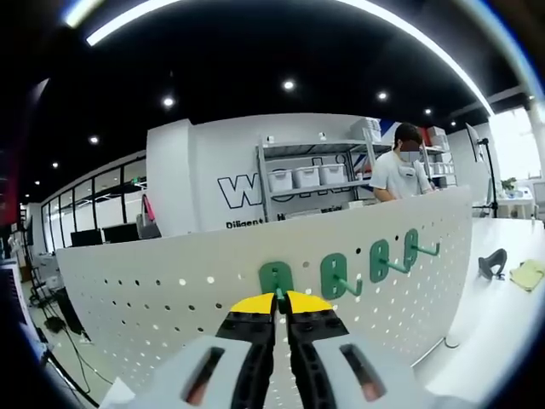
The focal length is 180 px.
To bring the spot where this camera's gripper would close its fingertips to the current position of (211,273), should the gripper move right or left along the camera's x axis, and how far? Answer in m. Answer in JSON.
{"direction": "left", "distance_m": 0.049}

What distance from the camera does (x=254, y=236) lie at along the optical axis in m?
0.134

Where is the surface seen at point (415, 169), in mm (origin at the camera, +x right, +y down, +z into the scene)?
(1194, -333, 1182)

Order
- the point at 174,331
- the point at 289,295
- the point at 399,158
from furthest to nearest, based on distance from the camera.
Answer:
the point at 399,158 > the point at 174,331 > the point at 289,295

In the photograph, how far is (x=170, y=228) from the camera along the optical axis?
2.105 meters

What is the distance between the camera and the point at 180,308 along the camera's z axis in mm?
125

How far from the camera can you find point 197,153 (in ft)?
7.953

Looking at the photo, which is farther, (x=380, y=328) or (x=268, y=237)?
(x=380, y=328)

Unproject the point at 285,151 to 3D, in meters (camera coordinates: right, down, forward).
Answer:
(0.113, -0.742, 2.243)

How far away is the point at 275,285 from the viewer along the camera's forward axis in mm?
135

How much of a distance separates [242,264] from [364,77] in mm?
3229

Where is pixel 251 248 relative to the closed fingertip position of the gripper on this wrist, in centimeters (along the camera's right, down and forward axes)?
(-1.7, -2.0, 1.0)

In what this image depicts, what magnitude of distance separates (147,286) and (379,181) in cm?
154.6

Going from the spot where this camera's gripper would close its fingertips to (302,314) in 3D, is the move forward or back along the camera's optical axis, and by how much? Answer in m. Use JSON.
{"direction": "back", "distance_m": 0.050}

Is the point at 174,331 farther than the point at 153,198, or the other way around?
the point at 153,198

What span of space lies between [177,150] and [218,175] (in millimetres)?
718

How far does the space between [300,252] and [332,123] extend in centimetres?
317.9

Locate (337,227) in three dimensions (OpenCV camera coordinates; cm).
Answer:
(5.1, 1.5, 14.4)

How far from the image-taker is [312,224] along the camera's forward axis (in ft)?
0.461

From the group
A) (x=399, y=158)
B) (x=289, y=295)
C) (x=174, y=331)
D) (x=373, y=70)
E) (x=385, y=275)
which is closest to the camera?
(x=289, y=295)

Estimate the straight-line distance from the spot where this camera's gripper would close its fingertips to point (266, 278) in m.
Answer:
0.013

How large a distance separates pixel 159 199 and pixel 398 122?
5.015 meters

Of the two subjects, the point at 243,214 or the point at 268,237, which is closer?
the point at 268,237

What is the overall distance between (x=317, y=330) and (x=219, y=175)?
2.614 m

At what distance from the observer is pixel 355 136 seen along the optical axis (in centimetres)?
262.7

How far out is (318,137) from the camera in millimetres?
2723

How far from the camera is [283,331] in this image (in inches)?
5.45
